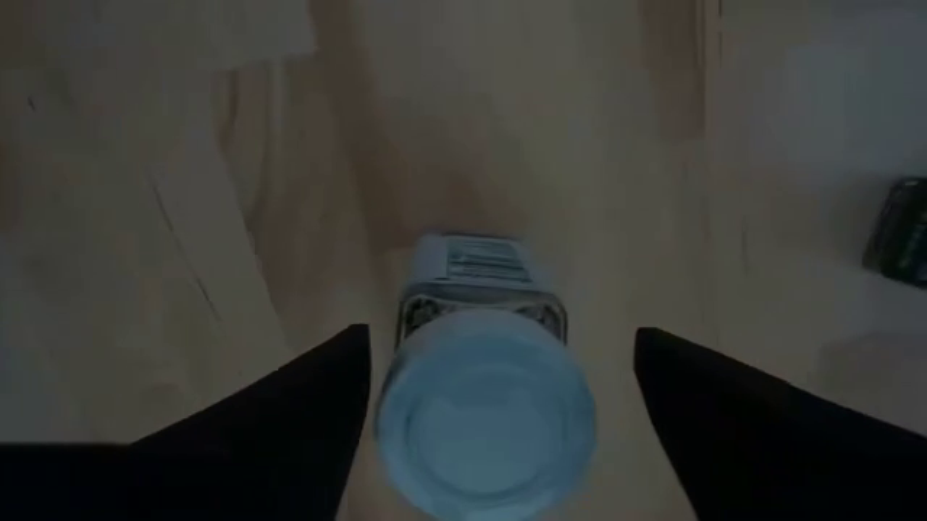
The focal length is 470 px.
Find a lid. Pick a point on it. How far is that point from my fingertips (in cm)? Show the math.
Where the fingertips would meet: pixel (512, 343), depth ~ 10.9 cm
Lid: pixel (487, 407), depth ~ 9.2 cm
Ahead = object depth - fingertip depth = 9.2 - 10.9 = -1.7 cm
Right of the fingertips ~ -0.7 cm
Down from the fingertips ~ 1.0 cm
Distance = sqrt(ahead**2 + right**2 + down**2) = sqrt((-1.7)**2 + (-0.7)**2 + 1.0**2) = 2.1 cm
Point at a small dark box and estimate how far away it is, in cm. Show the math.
Position in the image: (895, 251)
Edge pixels: (895, 184), (895, 280)
Size in the image = 280 - 184 = 96 px
Physical size ~ 4.0 cm
Distance from the camera = focal length * physical size / size in the image = 470 * 4.0 / 96 = 19.6 cm
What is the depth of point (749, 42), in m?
0.178
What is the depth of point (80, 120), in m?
0.174
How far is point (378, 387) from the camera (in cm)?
20.7
